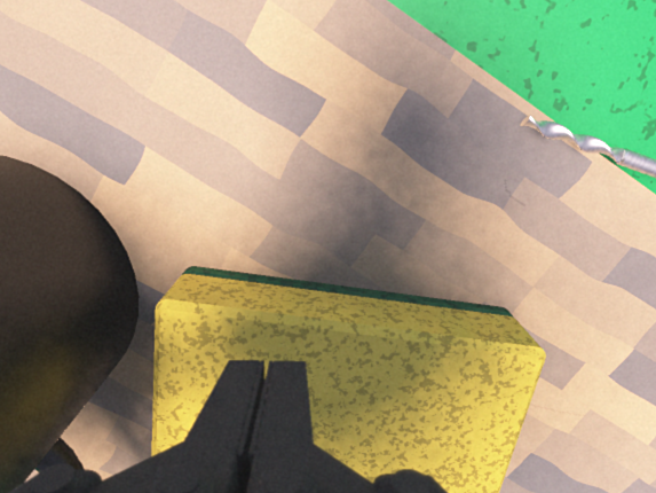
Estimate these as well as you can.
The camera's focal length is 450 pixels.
How far away does point (102, 406) sit from the point where this was shot (cm)? No need to be exact. Digits only.
Answer: 16
What's the depth of the sponge at (362, 373) in this frame (cm)? No need to be exact. Digits only.
Answer: 12
Please report the distance between the lens and point (387, 159). [cm] No need to be exact. Digits only.
Answer: 13
What's the camera depth reading for point (330, 237) (cm)? No need to be exact. Digits only.
Answer: 14
How far is point (292, 329) from where the picture was taken (cm)? No need to be exact. Digits only.
Answer: 12
Say the depth of point (231, 87). [cm] No need to be exact. Digits only.
Answer: 13
From the camera, how far is point (105, 16) (cm)? No need to be exact. Digits only.
Answer: 12
Estimate the camera's range to point (511, 120). [cm] No need to be exact. Digits only.
Answer: 13
